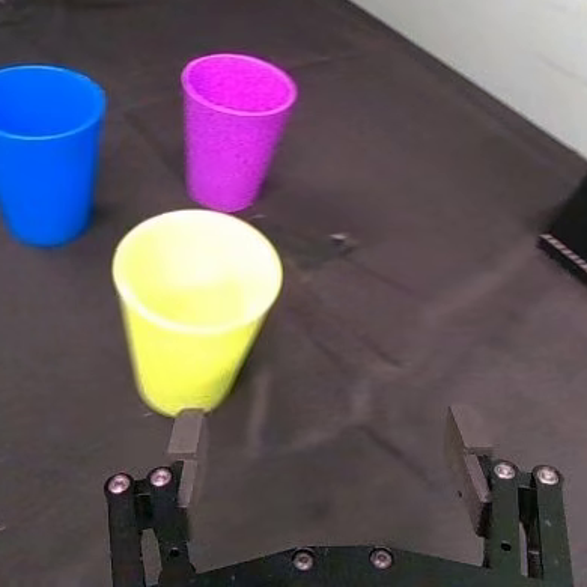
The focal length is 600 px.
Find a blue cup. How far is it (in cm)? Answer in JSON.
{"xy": [35, 151], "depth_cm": 27.2}
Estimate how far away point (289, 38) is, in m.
0.572
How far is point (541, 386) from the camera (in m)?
0.332
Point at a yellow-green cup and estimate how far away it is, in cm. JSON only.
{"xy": [196, 309], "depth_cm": 28.0}
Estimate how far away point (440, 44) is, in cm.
90.9
